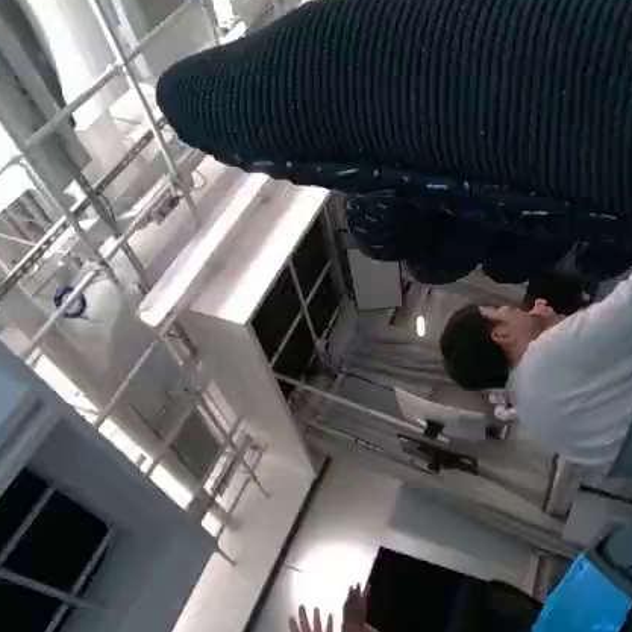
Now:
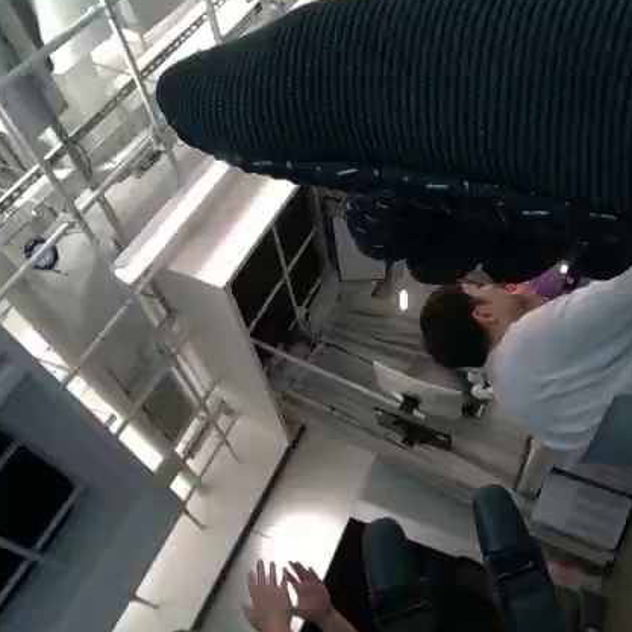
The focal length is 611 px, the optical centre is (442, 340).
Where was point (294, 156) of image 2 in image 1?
on the gripper
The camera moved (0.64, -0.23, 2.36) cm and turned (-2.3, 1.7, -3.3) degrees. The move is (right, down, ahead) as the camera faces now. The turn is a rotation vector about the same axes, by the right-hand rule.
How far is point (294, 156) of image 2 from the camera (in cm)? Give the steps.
Same point in image 1: it moves with the camera, so can't triangulate
Depth ≈ 7.9 cm
